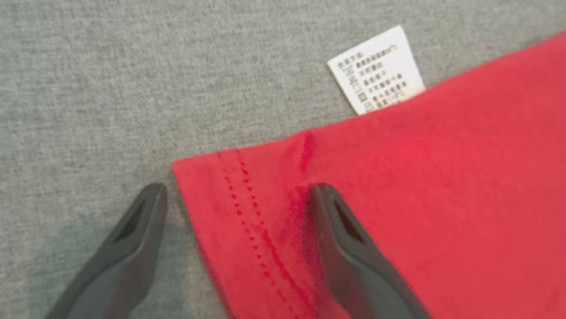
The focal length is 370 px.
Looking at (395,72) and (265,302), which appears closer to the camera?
(265,302)

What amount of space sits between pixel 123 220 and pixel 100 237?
10 millimetres

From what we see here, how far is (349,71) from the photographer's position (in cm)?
11.7

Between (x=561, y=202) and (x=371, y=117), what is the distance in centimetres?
7.3

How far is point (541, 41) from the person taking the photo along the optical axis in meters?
0.148

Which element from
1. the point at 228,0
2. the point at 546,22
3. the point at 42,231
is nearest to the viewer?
the point at 42,231

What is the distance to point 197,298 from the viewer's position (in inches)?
3.53

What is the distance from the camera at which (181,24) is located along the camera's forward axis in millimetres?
102

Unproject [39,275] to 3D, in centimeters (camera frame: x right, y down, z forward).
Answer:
(-5.8, 2.8, 7.8)

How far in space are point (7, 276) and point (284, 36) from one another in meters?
0.099

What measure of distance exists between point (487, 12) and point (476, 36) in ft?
0.044

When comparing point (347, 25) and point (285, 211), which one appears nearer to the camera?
point (285, 211)

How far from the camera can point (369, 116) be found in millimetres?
115

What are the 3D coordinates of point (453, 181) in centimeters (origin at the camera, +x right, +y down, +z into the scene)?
(5.2, 0.7, 11.8)

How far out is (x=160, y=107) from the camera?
0.095m

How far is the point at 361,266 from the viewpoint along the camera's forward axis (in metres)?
0.078

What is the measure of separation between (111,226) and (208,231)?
0.025 meters

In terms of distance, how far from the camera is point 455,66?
0.431ft

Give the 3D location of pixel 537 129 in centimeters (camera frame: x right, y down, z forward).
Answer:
(8.6, -1.0, 13.4)

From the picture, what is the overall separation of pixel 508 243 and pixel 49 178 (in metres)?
0.134

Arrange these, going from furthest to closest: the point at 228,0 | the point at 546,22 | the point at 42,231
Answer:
the point at 546,22
the point at 228,0
the point at 42,231

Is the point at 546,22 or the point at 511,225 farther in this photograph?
the point at 546,22

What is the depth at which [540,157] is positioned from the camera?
0.431 feet
